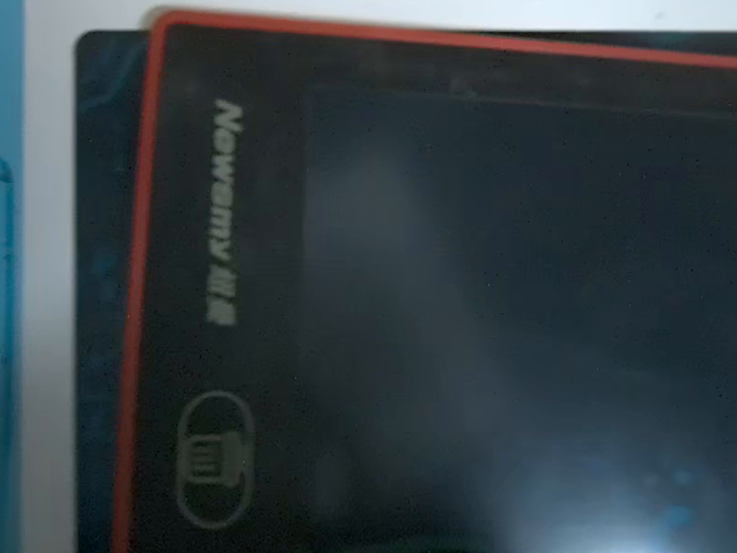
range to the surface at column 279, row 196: 10.9 cm
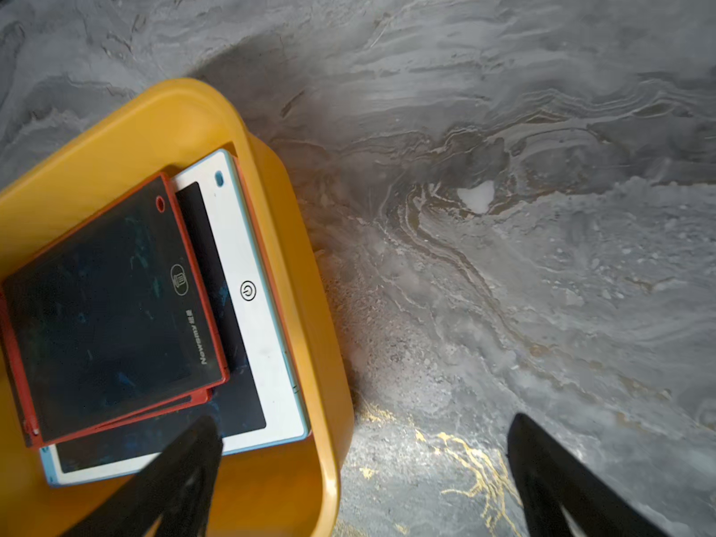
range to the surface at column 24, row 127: 32.5 cm
